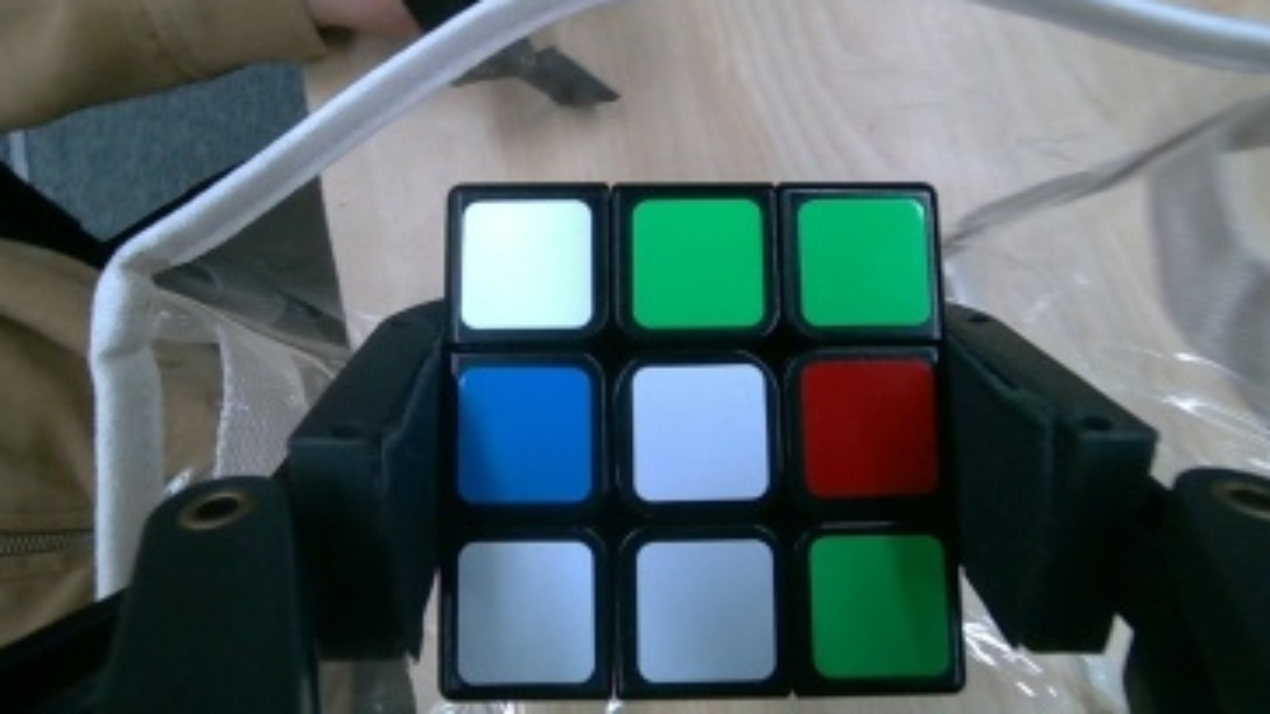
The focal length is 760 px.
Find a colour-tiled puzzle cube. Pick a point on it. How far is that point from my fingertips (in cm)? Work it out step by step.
Where the fingertips would meet: pixel (674, 338), depth ≈ 11.2 cm
Colour-tiled puzzle cube: pixel (701, 523), depth ≈ 8.6 cm
Ahead = object depth − fingertip depth = 8.6 − 11.2 = -2.6 cm
Right of the fingertips ≈ 0.1 cm
Down from the fingertips ≈ 1.9 cm
Total distance = √(ahead² + right² + down²) = √((-2.6)² + 0.1² + 1.9²) = 3.2 cm
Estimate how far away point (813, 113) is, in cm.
34.5
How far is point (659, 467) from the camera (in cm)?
8.6
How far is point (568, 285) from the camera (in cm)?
8.9
